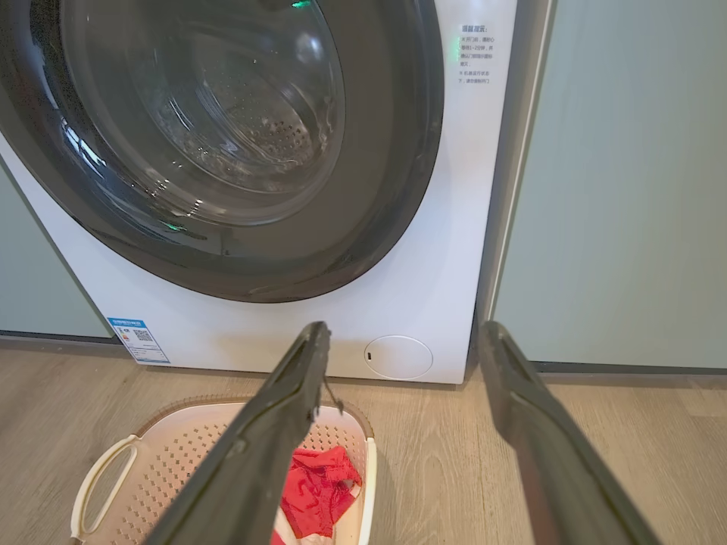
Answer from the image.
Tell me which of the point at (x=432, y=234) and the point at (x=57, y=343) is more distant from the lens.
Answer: point at (x=57, y=343)
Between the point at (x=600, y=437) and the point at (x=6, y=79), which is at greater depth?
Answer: point at (x=600, y=437)
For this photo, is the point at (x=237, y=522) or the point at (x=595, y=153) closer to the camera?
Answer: point at (x=237, y=522)
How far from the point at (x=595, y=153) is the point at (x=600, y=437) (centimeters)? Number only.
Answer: 44.3
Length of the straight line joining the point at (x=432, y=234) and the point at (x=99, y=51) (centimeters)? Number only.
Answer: 41.0
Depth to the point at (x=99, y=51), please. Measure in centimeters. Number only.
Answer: 40.6
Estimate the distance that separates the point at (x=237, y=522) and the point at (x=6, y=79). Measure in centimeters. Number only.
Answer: 53.6
